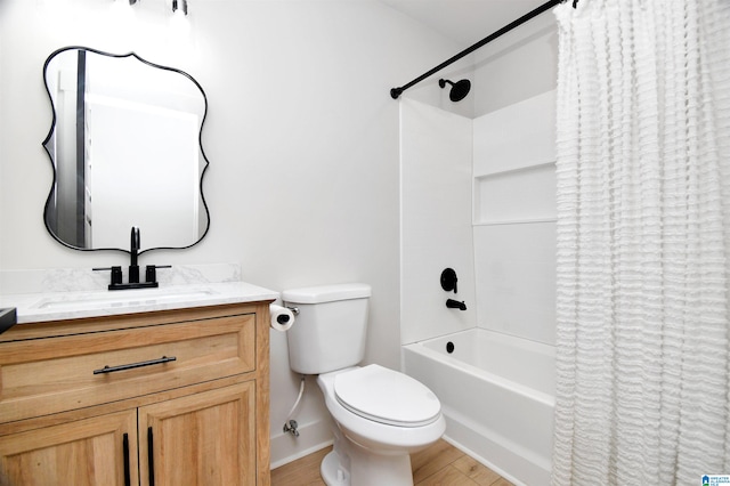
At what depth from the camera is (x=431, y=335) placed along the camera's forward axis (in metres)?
2.19

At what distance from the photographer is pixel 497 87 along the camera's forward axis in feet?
7.81

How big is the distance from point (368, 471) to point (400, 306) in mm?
941

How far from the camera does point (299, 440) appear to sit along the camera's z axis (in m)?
1.67

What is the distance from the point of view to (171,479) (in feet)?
3.07

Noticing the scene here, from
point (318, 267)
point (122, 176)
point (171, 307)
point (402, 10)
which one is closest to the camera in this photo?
point (171, 307)

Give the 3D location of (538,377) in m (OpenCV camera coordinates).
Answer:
(1.04, 0.80, 1.98)

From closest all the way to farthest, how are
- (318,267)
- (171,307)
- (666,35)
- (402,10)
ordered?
(171,307)
(666,35)
(318,267)
(402,10)

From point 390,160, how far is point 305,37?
31.3 inches

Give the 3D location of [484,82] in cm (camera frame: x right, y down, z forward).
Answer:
(89, -120, 248)

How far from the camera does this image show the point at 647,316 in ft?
3.61

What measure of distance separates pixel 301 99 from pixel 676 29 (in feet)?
4.82

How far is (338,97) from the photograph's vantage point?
182 cm

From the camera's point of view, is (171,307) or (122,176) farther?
(122,176)

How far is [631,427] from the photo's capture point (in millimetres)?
1131

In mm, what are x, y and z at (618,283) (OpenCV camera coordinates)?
(909, 145, 1188)

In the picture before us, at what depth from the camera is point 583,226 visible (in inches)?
49.9

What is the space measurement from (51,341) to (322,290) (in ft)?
3.22

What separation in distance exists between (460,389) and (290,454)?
3.02 feet

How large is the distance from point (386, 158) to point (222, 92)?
37.1 inches

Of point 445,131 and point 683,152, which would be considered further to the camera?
point 445,131

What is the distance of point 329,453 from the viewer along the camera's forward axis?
168 centimetres

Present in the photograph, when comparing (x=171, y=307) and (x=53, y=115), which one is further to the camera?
(x=53, y=115)
